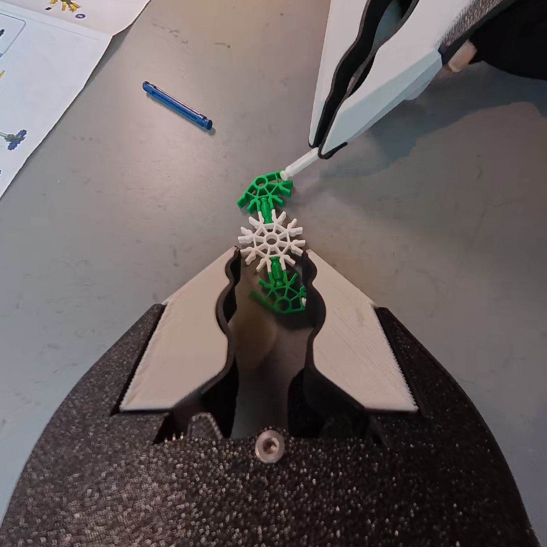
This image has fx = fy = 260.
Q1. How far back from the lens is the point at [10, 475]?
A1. 4.7 in or so.

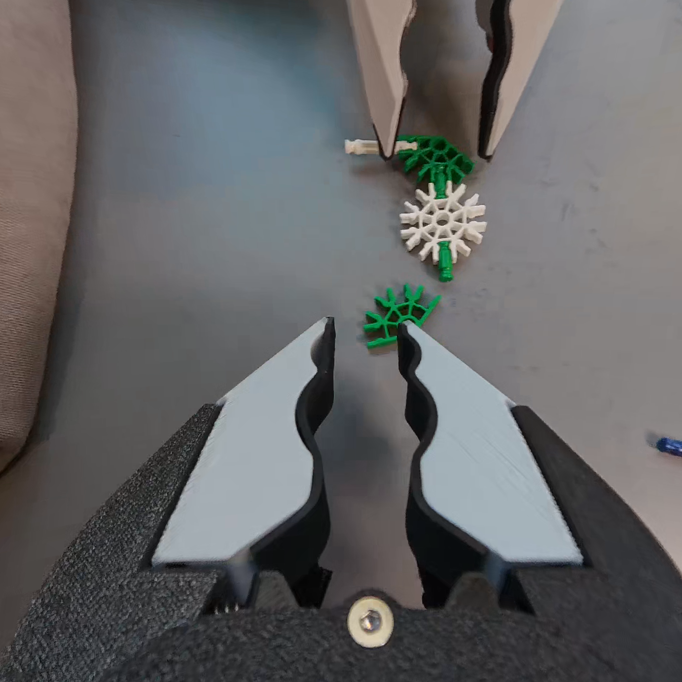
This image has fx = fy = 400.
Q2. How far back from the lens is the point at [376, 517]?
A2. 6.1 in or so.

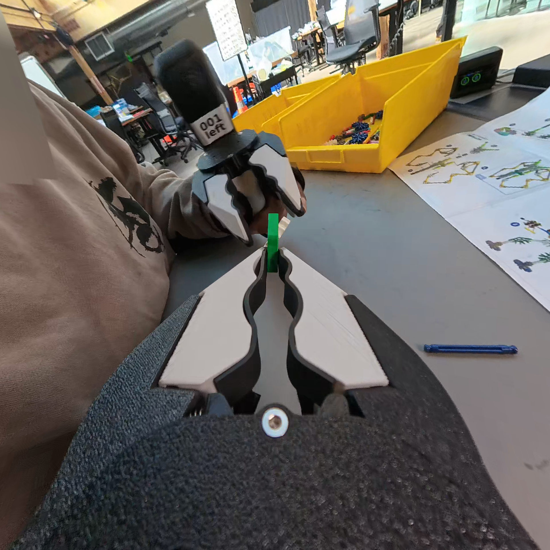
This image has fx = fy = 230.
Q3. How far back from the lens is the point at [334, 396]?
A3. 2.4 in or so.

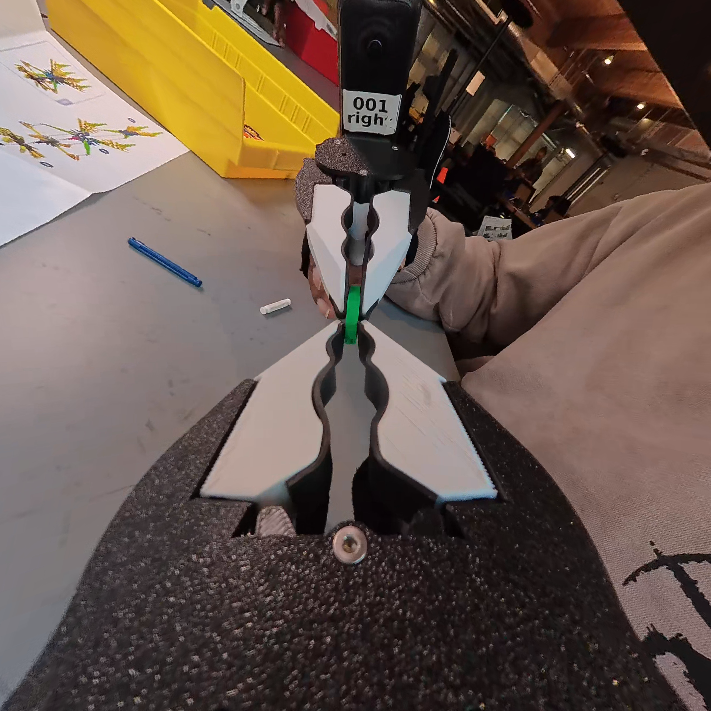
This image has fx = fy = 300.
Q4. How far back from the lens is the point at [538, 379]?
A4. 10.8 in or so.

